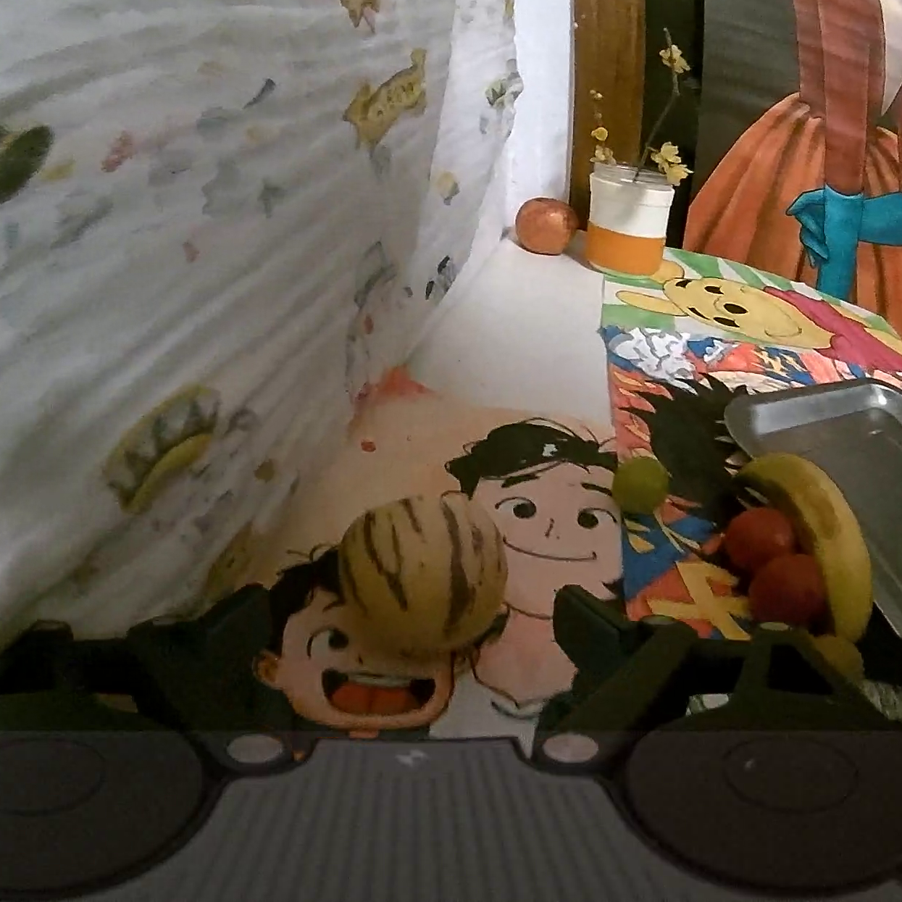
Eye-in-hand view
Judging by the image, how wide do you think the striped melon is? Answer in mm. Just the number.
49
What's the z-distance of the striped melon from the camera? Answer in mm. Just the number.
147
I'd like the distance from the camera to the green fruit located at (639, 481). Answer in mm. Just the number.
215
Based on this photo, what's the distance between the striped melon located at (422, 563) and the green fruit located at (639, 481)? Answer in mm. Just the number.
118
